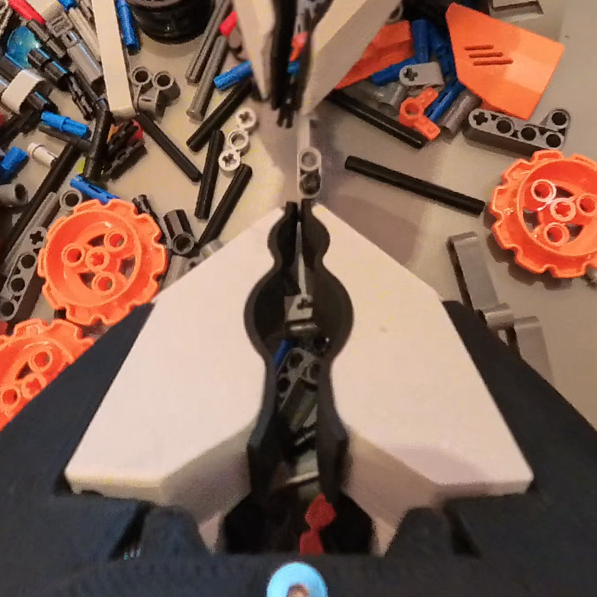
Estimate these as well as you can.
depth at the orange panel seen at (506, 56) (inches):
5.8
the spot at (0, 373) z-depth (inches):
5.9
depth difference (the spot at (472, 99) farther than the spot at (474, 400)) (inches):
3.1
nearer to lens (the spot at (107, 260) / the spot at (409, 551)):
spot at (409, 551)
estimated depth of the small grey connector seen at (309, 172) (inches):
5.6
